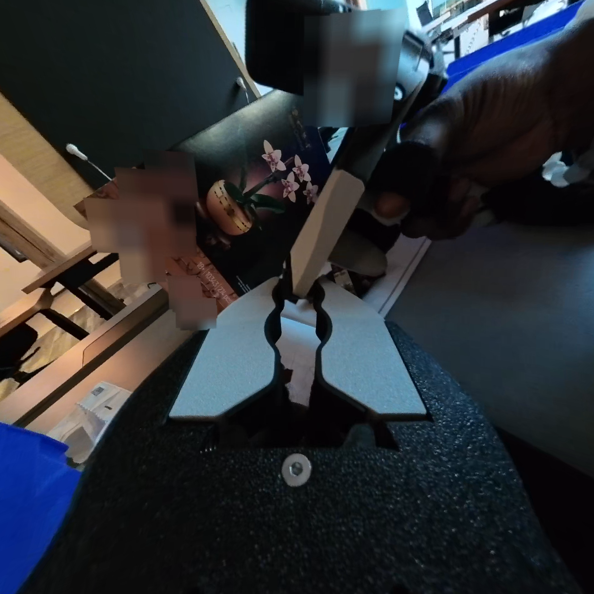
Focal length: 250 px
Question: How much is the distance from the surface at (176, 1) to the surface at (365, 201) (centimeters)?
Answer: 46.9 centimeters

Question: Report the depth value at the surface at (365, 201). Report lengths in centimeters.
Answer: 12.2 centimeters

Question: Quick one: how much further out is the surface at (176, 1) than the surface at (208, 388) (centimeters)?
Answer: 27.4 centimeters

